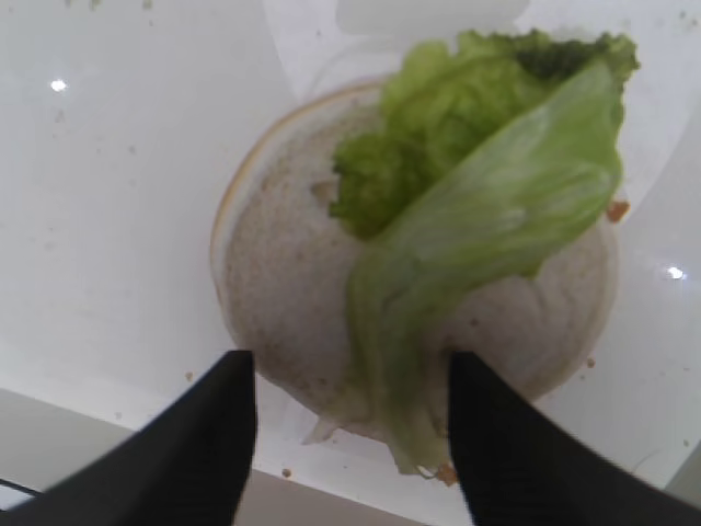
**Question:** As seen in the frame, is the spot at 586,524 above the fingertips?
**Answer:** No.

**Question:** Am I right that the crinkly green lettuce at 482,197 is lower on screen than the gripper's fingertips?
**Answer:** No.

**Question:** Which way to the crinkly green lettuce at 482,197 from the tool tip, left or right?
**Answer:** Right.

